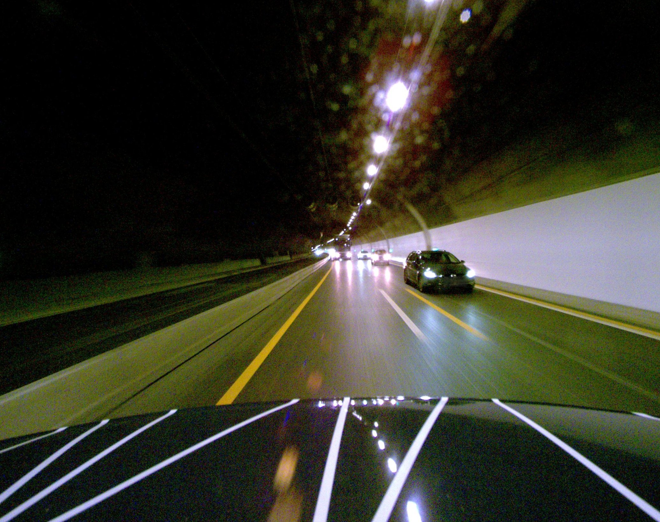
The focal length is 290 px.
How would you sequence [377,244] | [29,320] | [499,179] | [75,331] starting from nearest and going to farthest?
[75,331]
[29,320]
[499,179]
[377,244]

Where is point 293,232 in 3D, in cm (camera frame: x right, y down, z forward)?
(-615, -511, 5135)

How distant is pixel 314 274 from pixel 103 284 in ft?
37.0

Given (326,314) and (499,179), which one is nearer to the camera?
(326,314)

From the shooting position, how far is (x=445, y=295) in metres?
9.55

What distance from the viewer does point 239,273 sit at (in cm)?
2308

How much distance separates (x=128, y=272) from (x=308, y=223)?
1721 inches

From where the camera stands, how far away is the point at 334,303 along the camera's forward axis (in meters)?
9.12

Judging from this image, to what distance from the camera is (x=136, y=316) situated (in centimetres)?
851

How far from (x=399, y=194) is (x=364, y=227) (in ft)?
118

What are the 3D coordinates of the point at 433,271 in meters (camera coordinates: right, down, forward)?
(4.05, 0.42, 10.92)

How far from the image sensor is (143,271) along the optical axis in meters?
14.5

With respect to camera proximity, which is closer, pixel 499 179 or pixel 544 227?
pixel 544 227

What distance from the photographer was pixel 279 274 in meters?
21.4

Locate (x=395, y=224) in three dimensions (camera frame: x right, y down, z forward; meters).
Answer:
(7.77, -4.31, 33.09)

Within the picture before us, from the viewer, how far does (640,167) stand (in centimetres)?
587

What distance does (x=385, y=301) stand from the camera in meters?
9.02

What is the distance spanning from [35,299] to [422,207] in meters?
20.4

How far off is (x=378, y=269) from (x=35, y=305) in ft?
59.1

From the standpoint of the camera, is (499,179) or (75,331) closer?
(75,331)

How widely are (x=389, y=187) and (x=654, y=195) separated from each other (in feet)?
59.4

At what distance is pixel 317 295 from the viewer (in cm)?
1118

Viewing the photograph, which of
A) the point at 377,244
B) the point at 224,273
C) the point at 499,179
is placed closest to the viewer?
the point at 499,179
